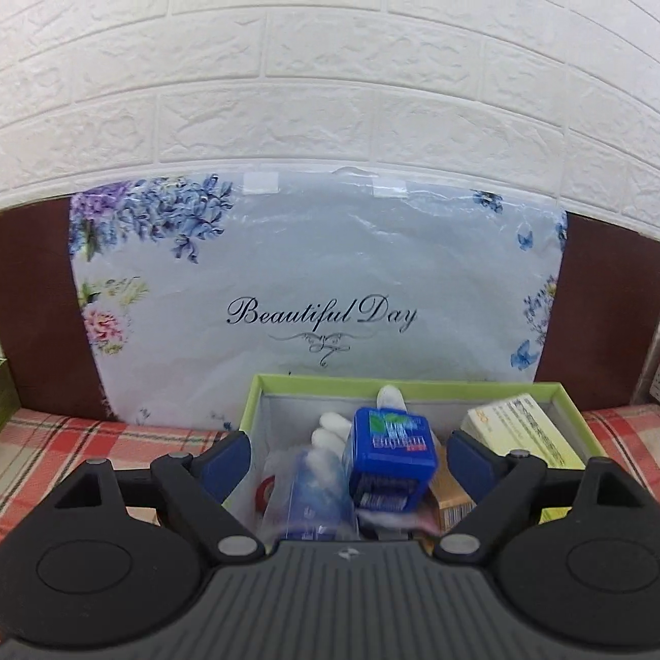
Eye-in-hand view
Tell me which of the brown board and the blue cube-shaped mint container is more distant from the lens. The brown board is farther.
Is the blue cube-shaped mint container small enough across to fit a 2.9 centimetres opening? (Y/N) N
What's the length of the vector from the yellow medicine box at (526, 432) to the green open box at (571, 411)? The distance is about 6.8 centimetres.
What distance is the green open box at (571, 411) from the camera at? Somewhere near 28.4 centimetres.
